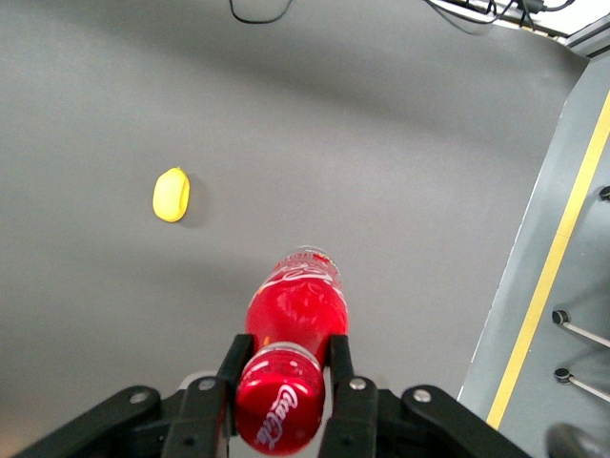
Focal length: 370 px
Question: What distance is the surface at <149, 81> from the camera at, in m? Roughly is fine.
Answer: approx. 0.60 meters

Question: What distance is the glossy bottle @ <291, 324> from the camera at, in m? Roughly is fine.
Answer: approx. 0.14 meters

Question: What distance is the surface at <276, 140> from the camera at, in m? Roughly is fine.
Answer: approx. 0.61 meters

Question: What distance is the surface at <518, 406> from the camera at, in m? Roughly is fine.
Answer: approx. 1.57 meters

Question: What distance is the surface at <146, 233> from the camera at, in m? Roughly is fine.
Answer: approx. 0.63 meters

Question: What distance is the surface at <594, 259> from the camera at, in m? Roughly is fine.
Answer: approx. 1.48 meters

